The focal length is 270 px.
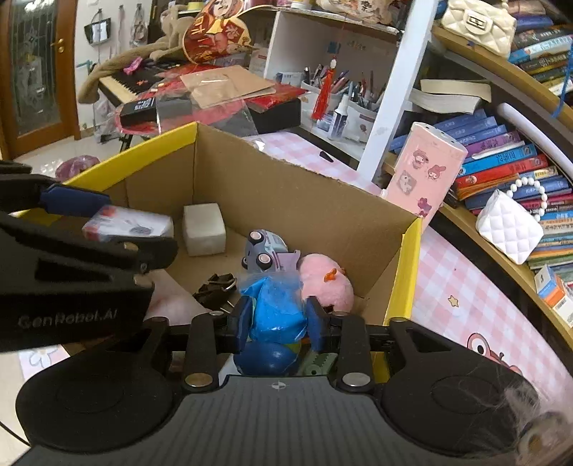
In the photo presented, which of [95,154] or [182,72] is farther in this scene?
[95,154]

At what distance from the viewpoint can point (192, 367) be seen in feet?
0.199

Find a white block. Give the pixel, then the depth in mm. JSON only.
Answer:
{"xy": [204, 229], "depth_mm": 265}

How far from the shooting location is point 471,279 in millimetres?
343

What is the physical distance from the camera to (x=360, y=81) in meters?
0.623

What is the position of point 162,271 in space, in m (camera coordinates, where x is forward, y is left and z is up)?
(0.183, 0.084, -0.024)

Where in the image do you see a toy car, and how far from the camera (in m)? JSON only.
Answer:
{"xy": [263, 251], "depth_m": 0.243}

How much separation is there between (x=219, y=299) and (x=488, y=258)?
1.504 ft

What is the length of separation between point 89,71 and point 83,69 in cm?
8.9

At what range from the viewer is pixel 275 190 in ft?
0.823

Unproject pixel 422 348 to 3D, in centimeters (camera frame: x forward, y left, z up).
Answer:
(7.2, -4.7, -3.6)

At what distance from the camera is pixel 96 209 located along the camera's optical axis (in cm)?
14.7

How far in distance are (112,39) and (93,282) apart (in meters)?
2.549

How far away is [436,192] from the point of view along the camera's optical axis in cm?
31.1

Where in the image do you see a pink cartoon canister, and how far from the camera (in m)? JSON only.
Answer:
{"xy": [424, 177], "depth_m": 0.306}

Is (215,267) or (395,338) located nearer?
(395,338)

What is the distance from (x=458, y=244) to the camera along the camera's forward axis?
41.3 centimetres

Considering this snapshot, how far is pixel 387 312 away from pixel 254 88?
56.6 cm

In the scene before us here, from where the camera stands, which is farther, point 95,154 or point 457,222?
point 95,154

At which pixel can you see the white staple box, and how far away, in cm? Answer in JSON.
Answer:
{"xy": [129, 222], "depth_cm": 13.8}

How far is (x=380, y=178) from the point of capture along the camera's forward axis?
499mm

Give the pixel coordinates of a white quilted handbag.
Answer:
[509, 224]

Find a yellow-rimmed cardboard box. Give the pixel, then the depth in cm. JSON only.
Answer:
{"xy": [407, 272], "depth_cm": 15.7}
